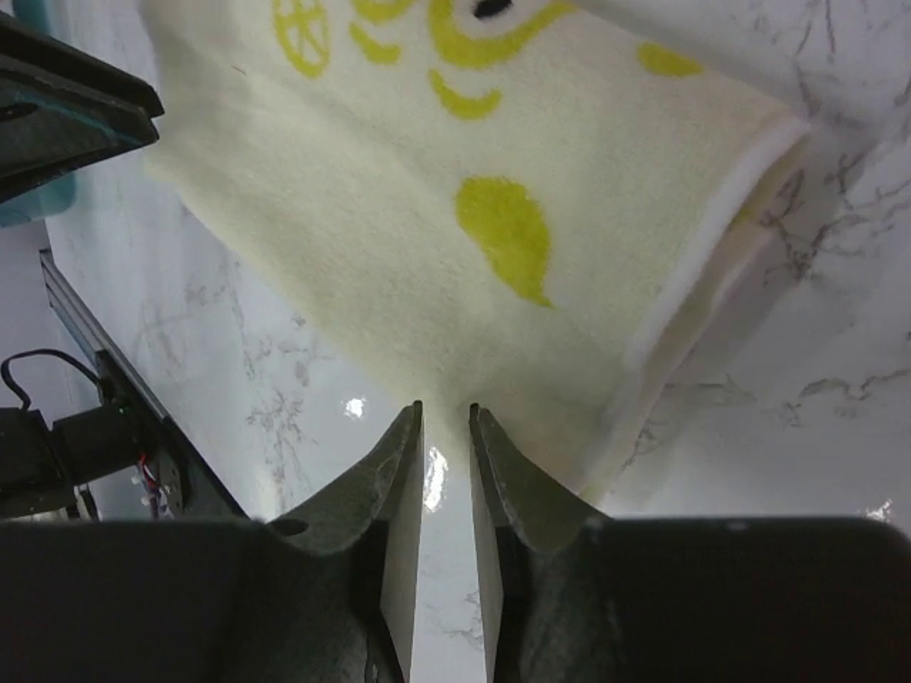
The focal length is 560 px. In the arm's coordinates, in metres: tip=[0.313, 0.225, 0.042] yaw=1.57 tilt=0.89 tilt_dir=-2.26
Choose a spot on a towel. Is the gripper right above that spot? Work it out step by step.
Towel: at (504, 195)
Where the gripper would land: (490, 398)
Error right in the image ≈ 0.006 m
Error up in the image ≈ 0.058 m
Image right, in the arm's axes = (cos(yaw), sin(yaw)) = (cos(1.57), sin(1.57)) = (0.001, 1.000)
Image up, in the arm's axes = (-sin(yaw), cos(yaw)) = (-1.000, 0.001)
Move = error right · image right + error up · image up = 0.006 · (0.001, 1.000) + 0.058 · (-1.000, 0.001) = (-0.058, 0.006) m
Goal = tip + move = (0.313, 0.225) + (-0.058, 0.006) = (0.255, 0.231) m
Length of the move = √((-0.058)² + 0.006²) = 0.058 m
Lined up (within 0.02 m)? 0.058 ≥ 0.02, so no
